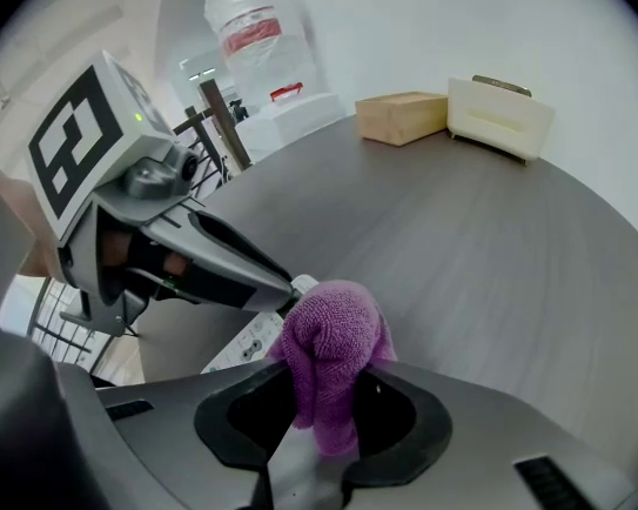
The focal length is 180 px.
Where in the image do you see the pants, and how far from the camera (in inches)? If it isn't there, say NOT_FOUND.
NOT_FOUND
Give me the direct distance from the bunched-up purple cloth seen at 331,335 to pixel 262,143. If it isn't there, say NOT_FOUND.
25.4 inches
